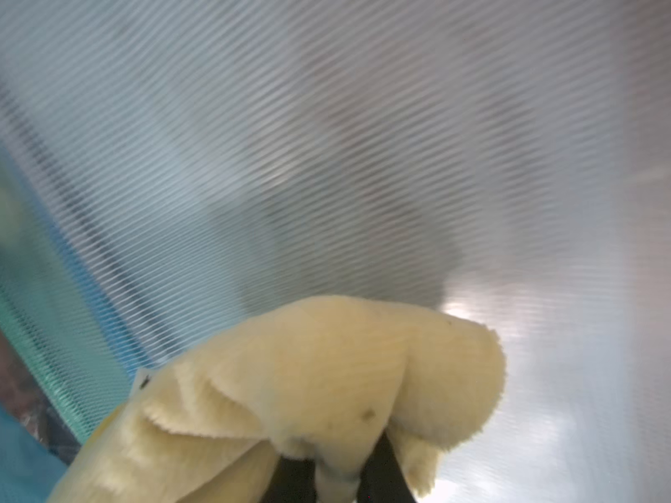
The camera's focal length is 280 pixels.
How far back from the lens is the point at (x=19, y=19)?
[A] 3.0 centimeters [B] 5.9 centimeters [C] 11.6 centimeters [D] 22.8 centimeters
C
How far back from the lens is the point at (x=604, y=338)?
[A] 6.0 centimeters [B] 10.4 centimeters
B
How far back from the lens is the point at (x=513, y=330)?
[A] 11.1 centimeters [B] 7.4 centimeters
A
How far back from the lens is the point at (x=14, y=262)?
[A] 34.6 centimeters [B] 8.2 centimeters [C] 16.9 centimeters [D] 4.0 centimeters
C
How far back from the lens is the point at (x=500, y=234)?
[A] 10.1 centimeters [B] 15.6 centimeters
A
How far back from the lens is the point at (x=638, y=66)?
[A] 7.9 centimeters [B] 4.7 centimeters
A
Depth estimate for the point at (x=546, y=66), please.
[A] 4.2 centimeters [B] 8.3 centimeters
B
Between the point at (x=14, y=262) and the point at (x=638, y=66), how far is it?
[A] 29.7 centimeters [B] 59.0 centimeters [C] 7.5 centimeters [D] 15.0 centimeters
A
